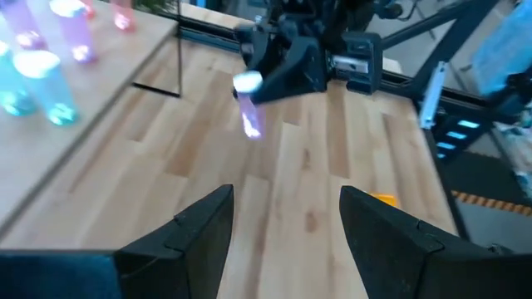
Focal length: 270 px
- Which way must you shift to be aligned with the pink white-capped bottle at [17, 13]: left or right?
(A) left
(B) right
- A
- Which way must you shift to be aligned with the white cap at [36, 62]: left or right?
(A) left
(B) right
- A
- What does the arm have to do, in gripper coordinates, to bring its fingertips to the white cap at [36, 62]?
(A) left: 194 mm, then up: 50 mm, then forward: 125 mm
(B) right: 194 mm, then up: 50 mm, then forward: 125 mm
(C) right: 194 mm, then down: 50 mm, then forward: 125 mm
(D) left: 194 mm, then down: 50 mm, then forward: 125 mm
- A
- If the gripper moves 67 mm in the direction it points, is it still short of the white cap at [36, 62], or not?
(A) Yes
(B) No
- A
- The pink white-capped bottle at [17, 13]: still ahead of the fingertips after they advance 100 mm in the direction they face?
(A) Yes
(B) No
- A
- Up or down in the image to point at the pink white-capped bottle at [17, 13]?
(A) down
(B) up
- B
